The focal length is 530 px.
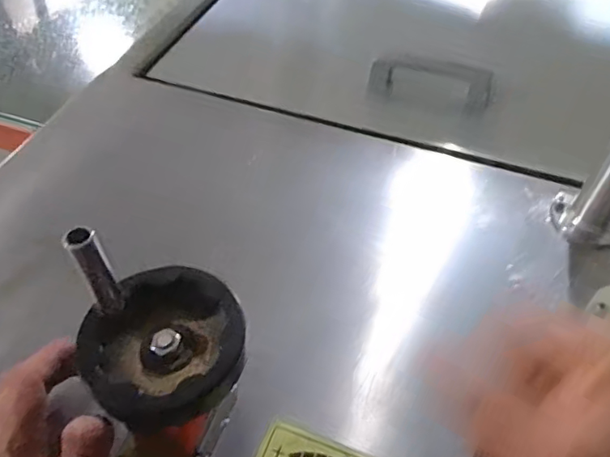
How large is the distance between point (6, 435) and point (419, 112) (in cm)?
52.9

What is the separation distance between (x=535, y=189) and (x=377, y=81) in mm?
231

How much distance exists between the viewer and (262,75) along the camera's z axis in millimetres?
714

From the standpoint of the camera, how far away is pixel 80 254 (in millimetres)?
295

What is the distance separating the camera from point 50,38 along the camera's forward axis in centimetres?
81.7

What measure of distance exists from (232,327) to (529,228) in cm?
35.3

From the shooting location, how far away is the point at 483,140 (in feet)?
2.067

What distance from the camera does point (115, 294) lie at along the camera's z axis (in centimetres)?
32.3

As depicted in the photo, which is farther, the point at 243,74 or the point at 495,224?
the point at 243,74

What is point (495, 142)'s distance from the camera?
0.626 metres

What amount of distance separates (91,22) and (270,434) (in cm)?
75.5

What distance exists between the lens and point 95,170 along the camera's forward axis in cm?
66.9

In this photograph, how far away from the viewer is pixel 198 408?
12.10 inches

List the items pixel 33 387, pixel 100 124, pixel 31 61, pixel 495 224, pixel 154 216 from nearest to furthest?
1. pixel 33 387
2. pixel 495 224
3. pixel 100 124
4. pixel 154 216
5. pixel 31 61

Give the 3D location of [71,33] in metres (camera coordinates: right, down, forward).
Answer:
(-0.363, -0.304, 0.838)

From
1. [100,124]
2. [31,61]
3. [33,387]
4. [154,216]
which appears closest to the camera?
[33,387]

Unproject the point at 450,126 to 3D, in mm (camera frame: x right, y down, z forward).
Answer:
(177, -124, 637)

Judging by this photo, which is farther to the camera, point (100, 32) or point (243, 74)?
point (100, 32)

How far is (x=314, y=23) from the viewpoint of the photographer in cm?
78.0

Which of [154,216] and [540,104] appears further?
[154,216]

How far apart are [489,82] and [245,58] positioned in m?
0.319

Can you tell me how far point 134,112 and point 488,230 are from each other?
0.447 meters

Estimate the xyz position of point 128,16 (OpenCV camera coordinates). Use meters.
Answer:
(-0.300, -0.361, 0.912)
